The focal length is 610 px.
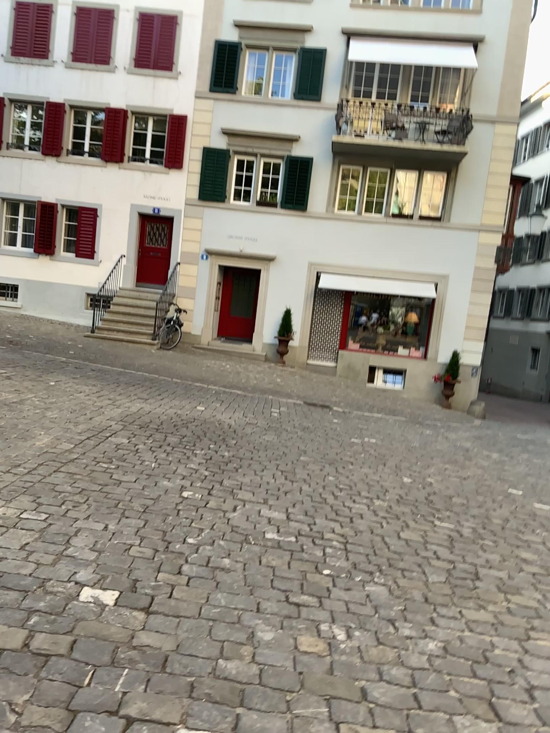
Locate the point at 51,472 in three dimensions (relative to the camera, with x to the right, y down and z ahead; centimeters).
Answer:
(-151, 77, 414)

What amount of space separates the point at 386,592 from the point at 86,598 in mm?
1455

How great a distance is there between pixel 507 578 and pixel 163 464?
259cm

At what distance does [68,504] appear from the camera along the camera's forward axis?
11.7ft

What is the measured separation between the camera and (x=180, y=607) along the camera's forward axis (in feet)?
8.44

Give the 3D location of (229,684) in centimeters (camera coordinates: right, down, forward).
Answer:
(-15, 112, 210)

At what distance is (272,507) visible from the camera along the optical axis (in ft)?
13.6

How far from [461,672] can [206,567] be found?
4.09 feet

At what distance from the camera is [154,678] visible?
2068 mm

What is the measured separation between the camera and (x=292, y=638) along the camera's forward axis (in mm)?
2455

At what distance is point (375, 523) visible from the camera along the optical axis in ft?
13.6

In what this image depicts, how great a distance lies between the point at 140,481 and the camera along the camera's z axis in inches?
167

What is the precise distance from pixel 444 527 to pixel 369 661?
2.10 m

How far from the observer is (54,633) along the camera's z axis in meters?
2.24

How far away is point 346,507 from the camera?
14.5 feet

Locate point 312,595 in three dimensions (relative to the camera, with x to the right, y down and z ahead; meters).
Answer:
(0.18, 1.12, 2.87)
